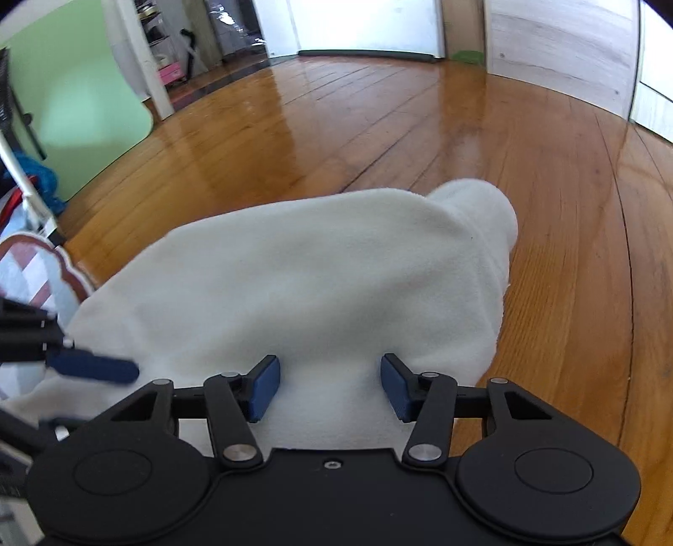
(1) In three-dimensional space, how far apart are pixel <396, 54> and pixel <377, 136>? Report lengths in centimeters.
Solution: 72.3 centimeters.
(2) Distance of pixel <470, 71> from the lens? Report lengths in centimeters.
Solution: 65.8 centimeters.
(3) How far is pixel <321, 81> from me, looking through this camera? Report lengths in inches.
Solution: 27.7 inches.
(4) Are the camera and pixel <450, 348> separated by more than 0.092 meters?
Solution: Yep.
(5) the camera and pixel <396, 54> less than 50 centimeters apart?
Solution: Nope.
